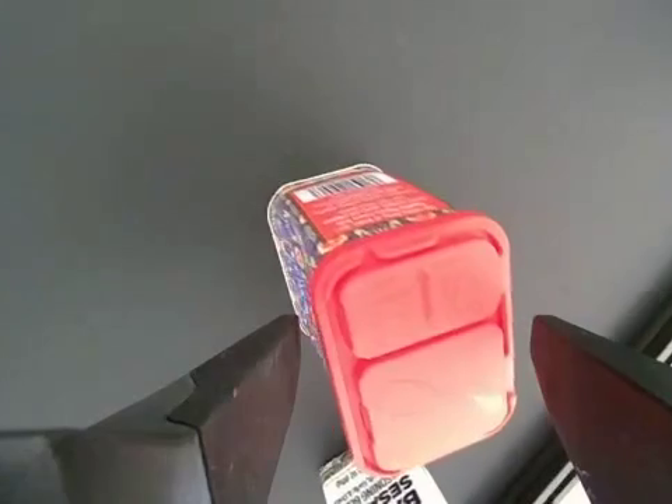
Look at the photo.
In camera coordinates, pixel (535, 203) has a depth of 19.8 centimeters.
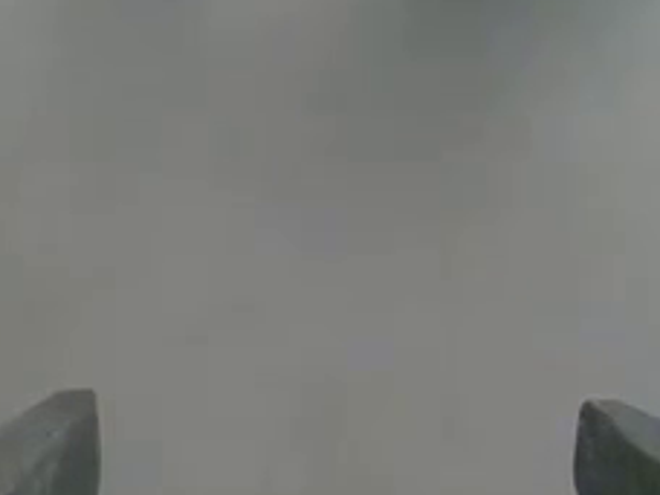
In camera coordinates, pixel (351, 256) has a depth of 40.6 centimeters.
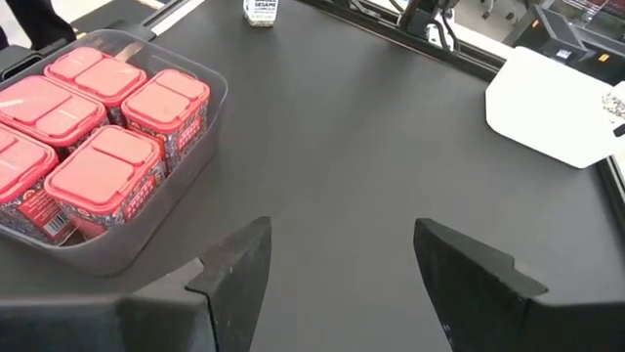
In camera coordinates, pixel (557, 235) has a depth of 41.1 centimeters.
